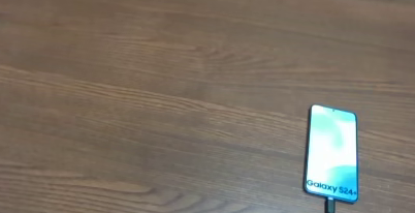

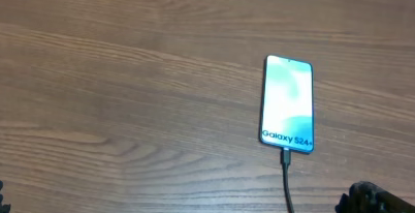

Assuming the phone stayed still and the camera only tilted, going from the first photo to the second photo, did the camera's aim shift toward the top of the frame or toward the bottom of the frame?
Toward the bottom of the frame
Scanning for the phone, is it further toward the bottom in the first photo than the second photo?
Yes
